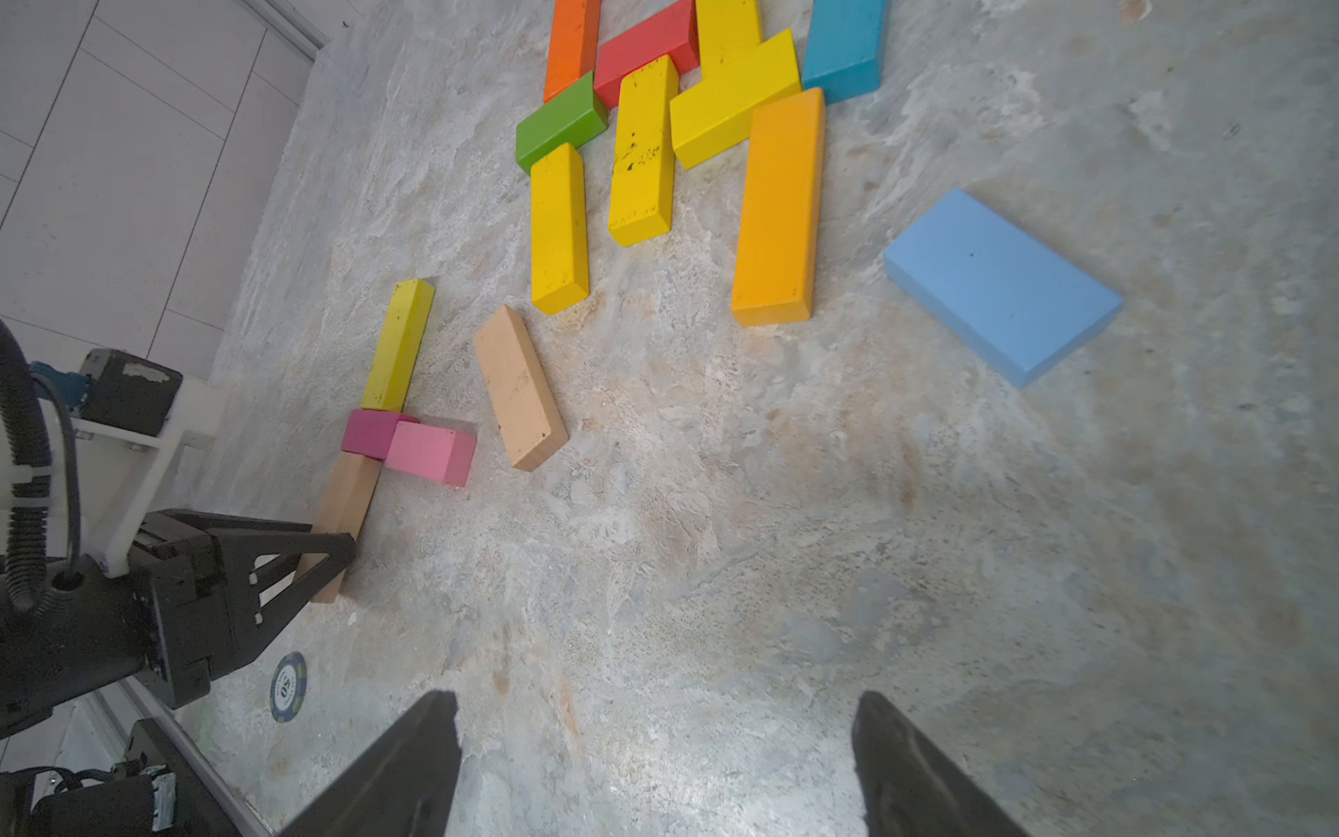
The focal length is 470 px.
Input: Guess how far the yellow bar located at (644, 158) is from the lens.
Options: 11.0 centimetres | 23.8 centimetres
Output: 23.8 centimetres
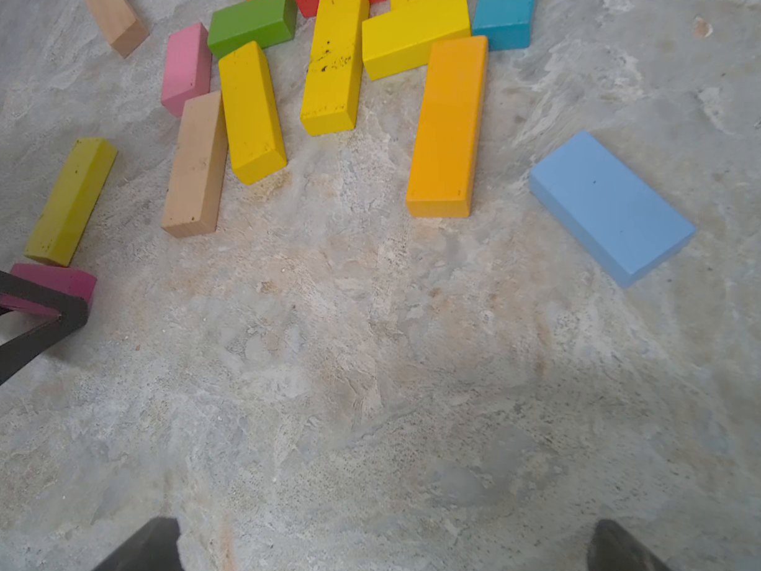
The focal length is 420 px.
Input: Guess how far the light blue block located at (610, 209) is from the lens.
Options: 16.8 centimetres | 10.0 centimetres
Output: 16.8 centimetres
